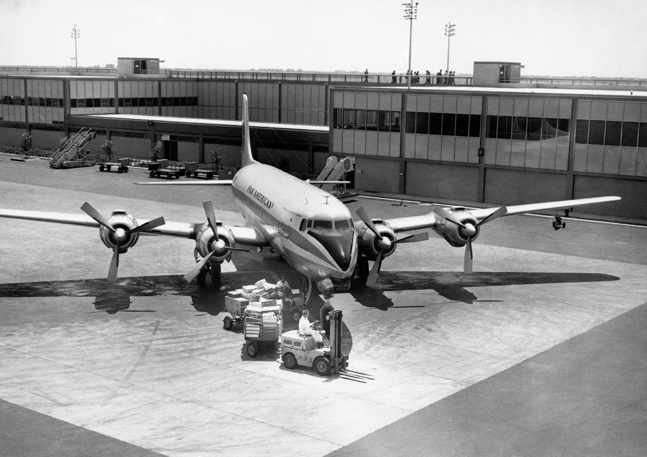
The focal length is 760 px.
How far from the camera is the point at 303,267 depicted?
1452 inches

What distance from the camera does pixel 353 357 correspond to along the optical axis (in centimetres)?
3047

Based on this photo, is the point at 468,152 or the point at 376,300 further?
the point at 468,152

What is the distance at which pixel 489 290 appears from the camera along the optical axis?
41.5 metres

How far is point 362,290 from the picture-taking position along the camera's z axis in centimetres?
4116

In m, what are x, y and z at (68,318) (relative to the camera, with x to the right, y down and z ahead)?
(-11.76, 4.13, 34.97)

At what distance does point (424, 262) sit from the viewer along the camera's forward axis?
1893 inches

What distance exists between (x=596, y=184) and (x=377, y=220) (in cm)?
3112

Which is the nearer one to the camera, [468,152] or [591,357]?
[591,357]

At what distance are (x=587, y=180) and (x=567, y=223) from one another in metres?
5.97

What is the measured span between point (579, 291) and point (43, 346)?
89.9 ft

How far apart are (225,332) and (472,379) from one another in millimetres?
11329

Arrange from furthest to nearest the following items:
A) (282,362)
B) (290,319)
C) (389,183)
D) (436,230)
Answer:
(389,183), (436,230), (290,319), (282,362)

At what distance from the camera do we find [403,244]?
53.0 meters

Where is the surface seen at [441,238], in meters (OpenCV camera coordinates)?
(8.70, 0.76, 55.94)

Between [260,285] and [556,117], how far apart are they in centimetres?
4053

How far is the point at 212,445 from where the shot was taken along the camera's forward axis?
22312mm

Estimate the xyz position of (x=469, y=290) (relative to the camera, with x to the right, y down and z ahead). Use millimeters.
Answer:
(7969, 3388, 41375)

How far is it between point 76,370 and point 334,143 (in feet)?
177

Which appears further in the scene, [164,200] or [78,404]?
[164,200]

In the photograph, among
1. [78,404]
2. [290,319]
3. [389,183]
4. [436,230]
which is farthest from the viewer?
[389,183]

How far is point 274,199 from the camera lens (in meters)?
40.9

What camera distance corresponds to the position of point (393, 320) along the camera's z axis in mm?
35719
